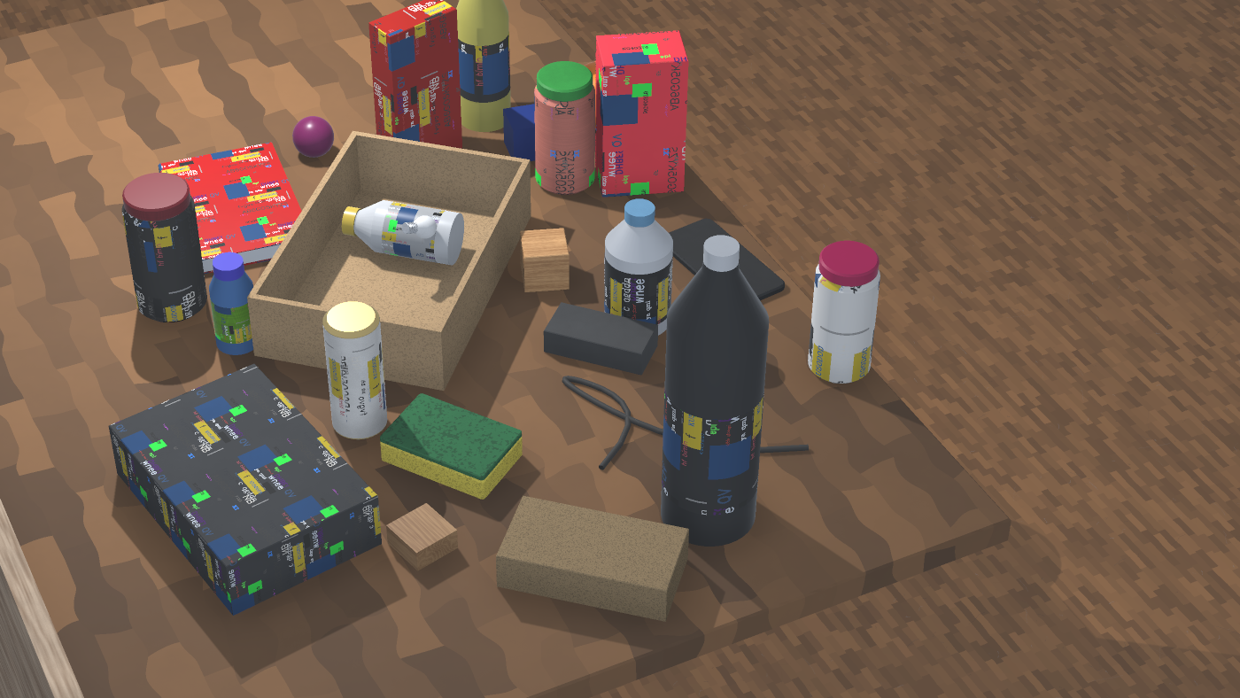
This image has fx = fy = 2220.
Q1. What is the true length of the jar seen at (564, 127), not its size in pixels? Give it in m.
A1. 0.15

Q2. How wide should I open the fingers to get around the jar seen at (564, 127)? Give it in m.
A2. 0.06

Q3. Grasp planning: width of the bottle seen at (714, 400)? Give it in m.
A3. 0.09

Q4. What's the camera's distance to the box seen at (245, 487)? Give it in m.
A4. 1.99

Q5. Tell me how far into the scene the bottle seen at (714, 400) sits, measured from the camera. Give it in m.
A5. 1.92

